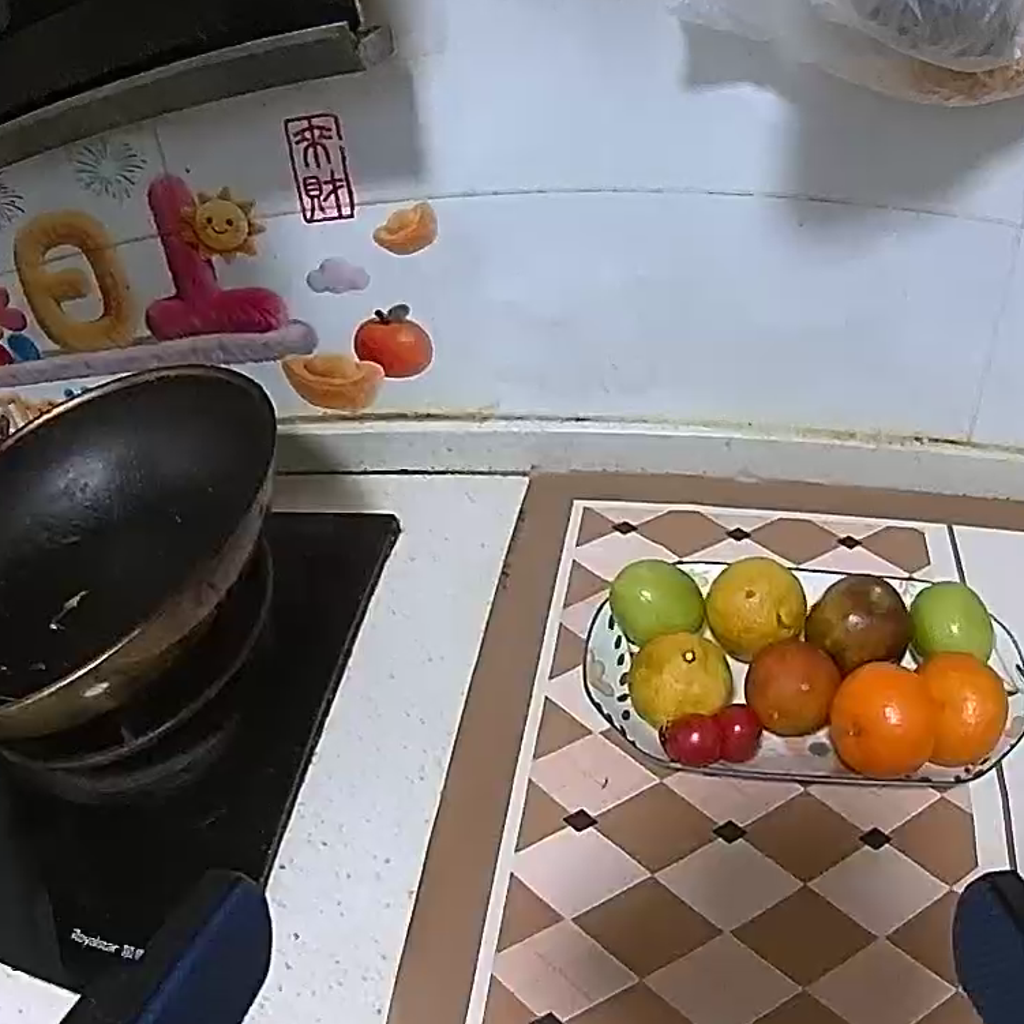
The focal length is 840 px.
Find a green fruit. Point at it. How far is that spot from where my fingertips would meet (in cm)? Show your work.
Where the fingertips would meet: pixel (605, 848), depth ≈ 13.1 cm
Green fruit: pixel (651, 600), depth ≈ 49.3 cm
Ahead = object depth - fingertip depth = 49.3 - 13.1 = 36.2 cm
Right of the fingertips ≈ 2.6 cm
Down from the fingertips ≈ -5.3 cm
Straight-line distance = sqrt(ahead^2 + right^2 + down^2) = sqrt(36.2^2 + 2.6^2 + (-5.3)^2) = 36.7 cm
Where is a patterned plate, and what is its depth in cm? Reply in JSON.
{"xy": [802, 761], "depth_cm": 47.3}
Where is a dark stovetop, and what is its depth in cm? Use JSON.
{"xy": [44, 884], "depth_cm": 43.1}
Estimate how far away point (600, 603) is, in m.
0.535
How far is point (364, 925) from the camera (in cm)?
42.8
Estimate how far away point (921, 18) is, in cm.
28.8
